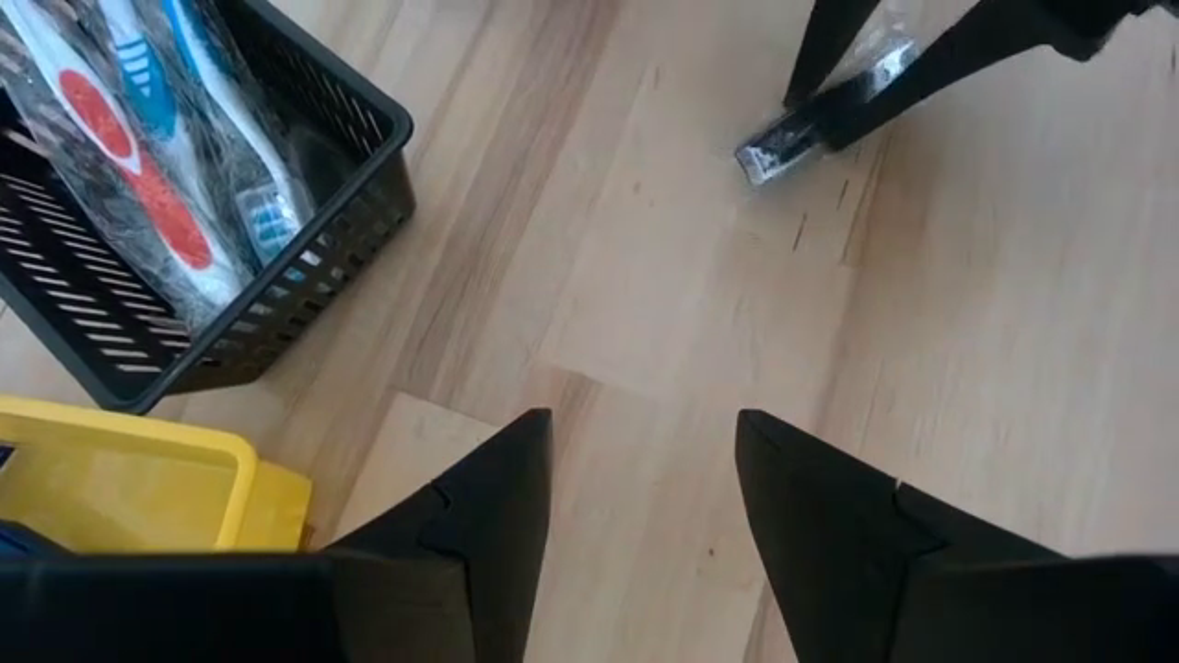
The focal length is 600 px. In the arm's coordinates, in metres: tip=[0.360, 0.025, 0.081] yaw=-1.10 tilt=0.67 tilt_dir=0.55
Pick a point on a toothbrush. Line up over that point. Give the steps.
Toothbrush: at (83, 98)
Going straight down, the gripper lands at: (646, 480)
Offset right in the image ≈ -0.166 m
Offset up in the image ≈ 0.109 m
Image right, in the arm's axes = (cos(yaw), sin(yaw)) = (cos(-1.10), sin(-1.10)) = (0.454, -0.891)
Image up, in the arm's axes = (-sin(yaw), cos(yaw)) = (0.891, 0.454)
Move = offset right * image right + offset up * image up = -0.166 * (0.454, -0.891) + 0.109 * (0.891, 0.454) = (0.022, 0.197) m
New position = tip + move = (0.360, 0.025) + (0.022, 0.197) = (0.382, 0.222) m
Distance to move = sqrt(0.022^2 + 0.197^2) = 0.198 m
Lined up already (within 0.02 m)? 0.198 >= 0.02, so no
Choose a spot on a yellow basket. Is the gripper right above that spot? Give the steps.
Yellow basket: at (120, 485)
Going straight down, the gripper lands at: (646, 480)
Offset right in the image ≈ -0.178 m
Offset up in the image ≈ 0.000 m
Image right, in the arm's axes = (cos(yaw), sin(yaw)) = (cos(-1.10), sin(-1.10)) = (0.454, -0.891)
Image up, in the arm's axes = (-sin(yaw), cos(yaw)) = (0.891, 0.454)
Move = offset right * image right + offset up * image up = -0.178 * (0.454, -0.891) + 0.000 * (0.891, 0.454) = (-0.081, 0.159) m
New position = tip + move = (0.360, 0.025) + (-0.081, 0.159) = (0.279, 0.184) m
Distance to move = sqrt((-0.081)^2 + 0.159^2) = 0.178 m
Lined up (within 0.02 m)? 0.178 >= 0.02, so no
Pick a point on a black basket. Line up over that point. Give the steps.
Black basket: at (100, 319)
Going straight down, the gripper lands at: (646, 480)
Offset right in the image ≈ -0.163 m
Offset up in the image ≈ 0.046 m
Image right, in the arm's axes = (cos(yaw), sin(yaw)) = (cos(-1.10), sin(-1.10)) = (0.454, -0.891)
Image up, in the arm's axes = (-sin(yaw), cos(yaw)) = (0.891, 0.454)
Move = offset right * image right + offset up * image up = -0.163 * (0.454, -0.891) + 0.046 * (0.891, 0.454) = (-0.033, 0.166) m
New position = tip + move = (0.360, 0.025) + (-0.033, 0.166) = (0.327, 0.191) m
Distance to move = sqrt((-0.033)^2 + 0.166^2) = 0.169 m
Lined up already (within 0.02 m)? 0.169 >= 0.02, so no
